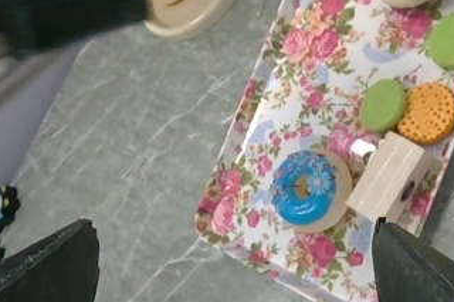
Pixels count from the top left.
(1) how far is the floral tray located at column 336, row 40 in front of gripper along the direction its pointing
A) 20.9 centimetres
B) 33.1 centimetres
Solution: B
(2) Lateral offset, tool tip to the blue donut located at column 305, row 168?
A) 4.5 centimetres left
B) 4.5 centimetres right
Solution: B
(3) fingertips to the blue donut located at column 305, row 168, forward component along the tool axis only?
A) 43.9 centimetres
B) 201.4 centimetres
C) 94.0 centimetres
D) 20.5 centimetres
Solution: D
(4) How far is the floral tray located at column 336, row 40 displaced sideways from the gripper fingers?
A) 7.7 centimetres left
B) 7.7 centimetres right
Solution: B
